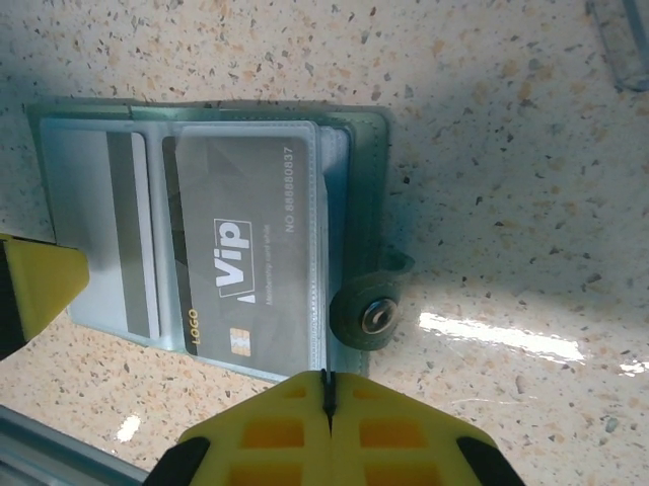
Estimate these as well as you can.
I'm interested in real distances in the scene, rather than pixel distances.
Report the point-to-point distance between pixel (x=542, y=142) and pixel (x=147, y=66). Reply in plain English.
Answer: My estimate is 13.9 cm.
What's the range from the camera to pixel (x=308, y=305)? Reply in plain English.
Answer: It's about 13.3 cm away.
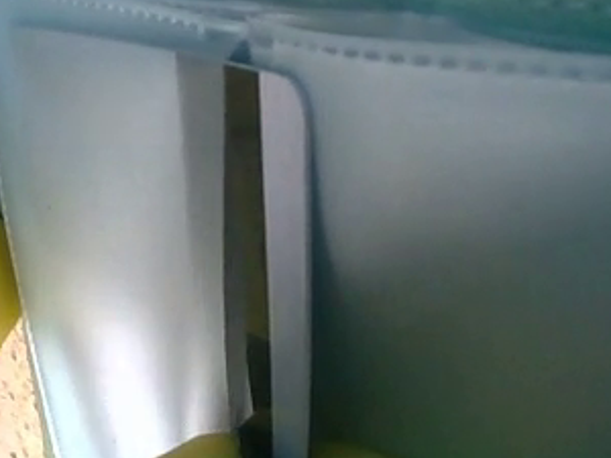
Report the point-to-point distance between pixel (x=233, y=371) and pixel (x=339, y=123). Reply in plain English.
Answer: My estimate is 3.7 cm.
What's the range from the camera to pixel (x=45, y=214)? Reply in plain English.
Answer: It's about 11.4 cm away.
